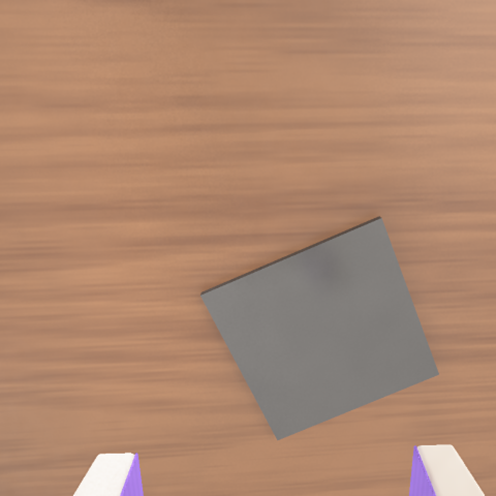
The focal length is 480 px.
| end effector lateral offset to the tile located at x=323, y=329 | 2cm right |
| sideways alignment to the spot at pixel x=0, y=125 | 9cm left |
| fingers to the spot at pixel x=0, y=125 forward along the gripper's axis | 7cm |
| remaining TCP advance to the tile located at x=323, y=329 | 7cm |
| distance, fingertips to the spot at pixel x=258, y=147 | 11cm |
